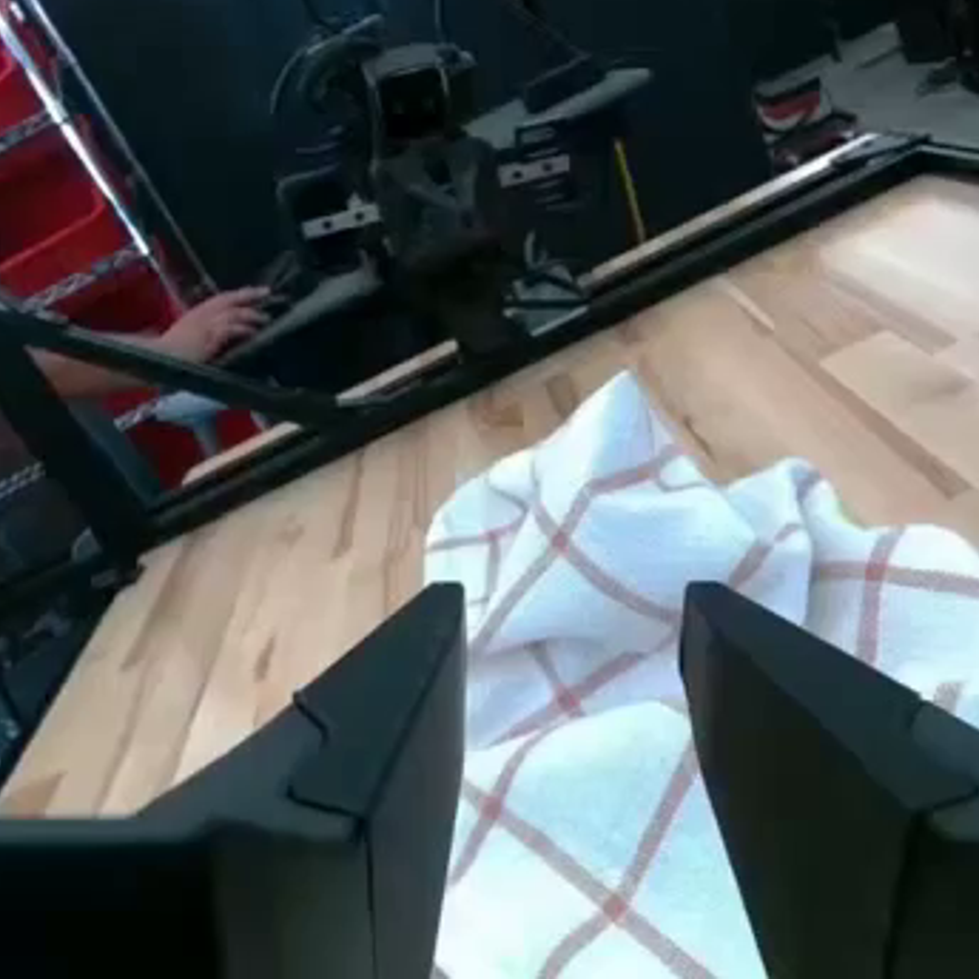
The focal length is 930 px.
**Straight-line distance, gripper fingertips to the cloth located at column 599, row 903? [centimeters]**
21.9

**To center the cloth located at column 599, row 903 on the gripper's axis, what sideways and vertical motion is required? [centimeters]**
right by 2.2; down by 17.6

